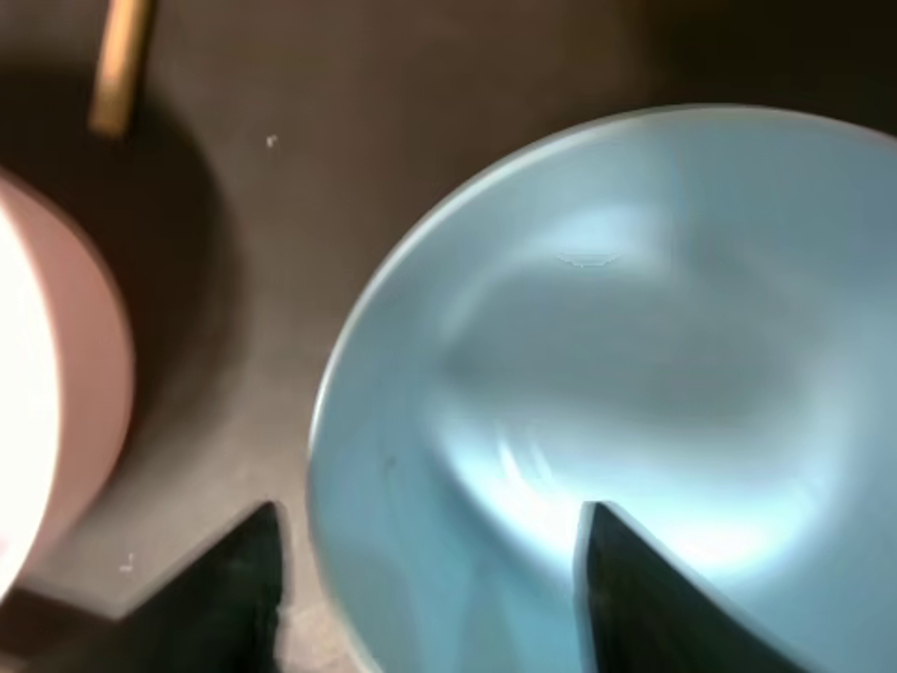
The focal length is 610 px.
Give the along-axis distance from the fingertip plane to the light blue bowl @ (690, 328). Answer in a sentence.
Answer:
In the gripper's forward direction, the gap from the tips to the light blue bowl @ (690, 328) measures 2in.
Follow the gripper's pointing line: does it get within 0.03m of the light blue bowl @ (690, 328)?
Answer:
No.
